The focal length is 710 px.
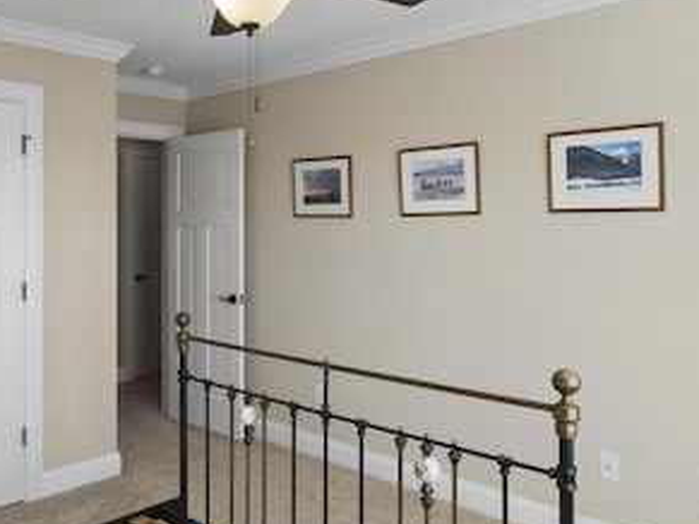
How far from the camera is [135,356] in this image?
6340 mm

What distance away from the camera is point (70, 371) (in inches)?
143

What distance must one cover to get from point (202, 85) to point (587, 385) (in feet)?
10.1

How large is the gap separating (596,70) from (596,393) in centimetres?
138

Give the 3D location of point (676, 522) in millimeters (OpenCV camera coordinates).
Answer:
(1267, 1022, 3066)

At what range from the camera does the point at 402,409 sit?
3890 mm

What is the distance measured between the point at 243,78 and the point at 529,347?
8.07ft

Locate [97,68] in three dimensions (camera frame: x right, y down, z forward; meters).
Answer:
(-1.37, -1.05, 3.64)

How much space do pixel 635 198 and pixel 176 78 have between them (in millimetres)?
2914

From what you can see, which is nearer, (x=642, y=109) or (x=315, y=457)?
(x=642, y=109)

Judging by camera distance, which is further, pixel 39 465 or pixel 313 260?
pixel 313 260

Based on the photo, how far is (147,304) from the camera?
21.4 feet

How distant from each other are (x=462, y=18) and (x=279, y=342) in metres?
2.18

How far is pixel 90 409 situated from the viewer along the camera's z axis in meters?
3.73

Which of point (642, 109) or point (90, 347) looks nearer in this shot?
point (642, 109)

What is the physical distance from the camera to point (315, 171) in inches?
165

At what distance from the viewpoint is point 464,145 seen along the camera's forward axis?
3560mm

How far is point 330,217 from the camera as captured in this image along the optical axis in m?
4.15

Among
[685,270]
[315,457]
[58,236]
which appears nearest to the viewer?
[685,270]

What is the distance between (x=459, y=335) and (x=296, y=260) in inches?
45.8

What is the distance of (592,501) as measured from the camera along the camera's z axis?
3282 millimetres

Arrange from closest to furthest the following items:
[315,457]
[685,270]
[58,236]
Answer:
[685,270]
[58,236]
[315,457]

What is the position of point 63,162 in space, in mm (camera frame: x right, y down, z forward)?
(-1507, -526, 3524)
